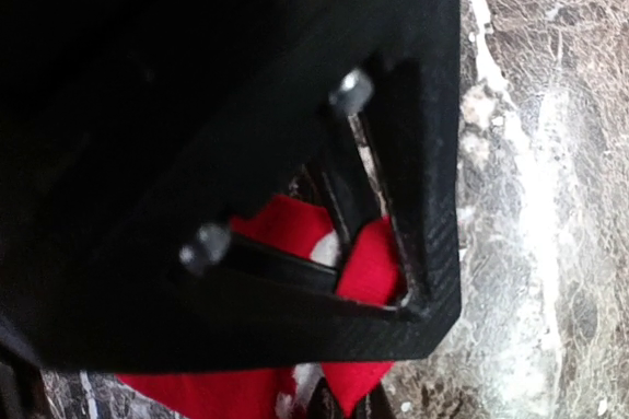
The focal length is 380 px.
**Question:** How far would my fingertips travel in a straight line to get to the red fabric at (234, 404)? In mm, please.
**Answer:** About 36 mm.

